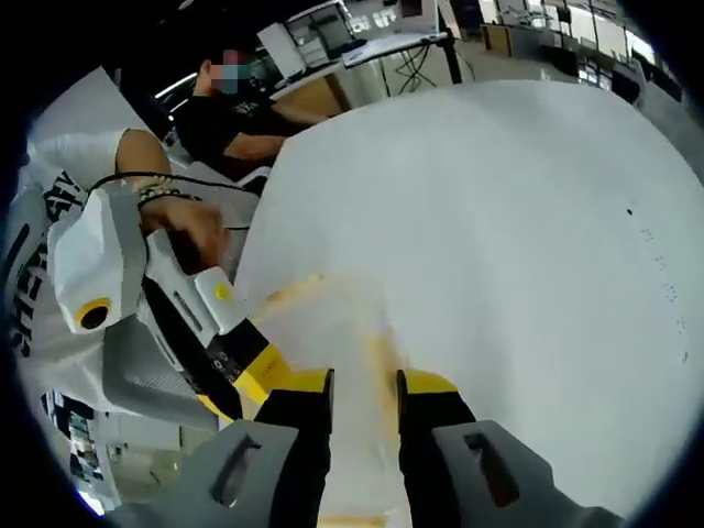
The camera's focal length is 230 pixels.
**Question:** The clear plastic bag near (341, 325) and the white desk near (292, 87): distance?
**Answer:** Just about 197 centimetres.

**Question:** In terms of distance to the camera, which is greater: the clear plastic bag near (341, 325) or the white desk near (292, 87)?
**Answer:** That would be the white desk.

